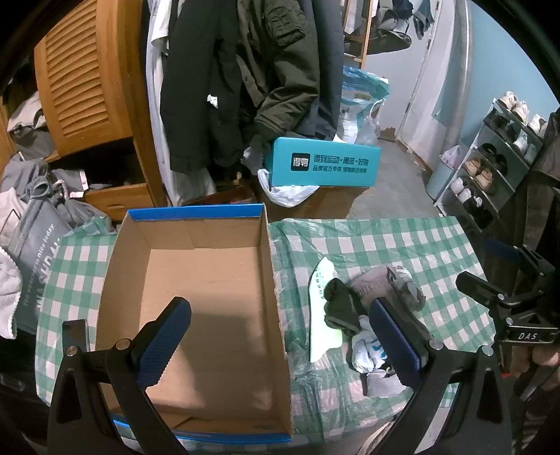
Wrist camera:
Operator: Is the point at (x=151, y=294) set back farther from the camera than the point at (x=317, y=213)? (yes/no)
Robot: No
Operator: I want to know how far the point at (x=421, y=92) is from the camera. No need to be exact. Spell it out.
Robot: One hundred twenty centimetres
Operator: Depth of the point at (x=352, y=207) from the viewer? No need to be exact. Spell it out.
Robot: One hundred four centimetres
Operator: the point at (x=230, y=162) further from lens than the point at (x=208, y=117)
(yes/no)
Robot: Yes
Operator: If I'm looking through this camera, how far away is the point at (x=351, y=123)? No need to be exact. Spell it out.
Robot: Fifty-six centimetres
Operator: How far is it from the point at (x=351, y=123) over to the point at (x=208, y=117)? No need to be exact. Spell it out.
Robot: Forty-one centimetres
